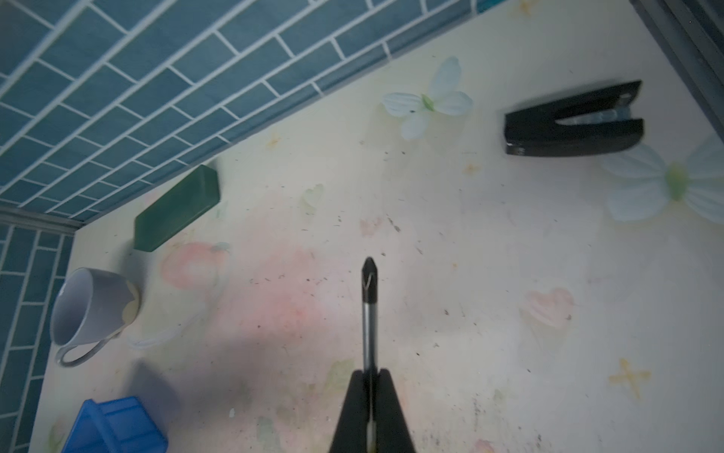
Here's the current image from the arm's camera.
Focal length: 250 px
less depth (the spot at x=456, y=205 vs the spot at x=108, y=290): The spot at x=456, y=205.
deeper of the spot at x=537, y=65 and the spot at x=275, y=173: The spot at x=275, y=173.
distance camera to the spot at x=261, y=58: 36.9 cm.
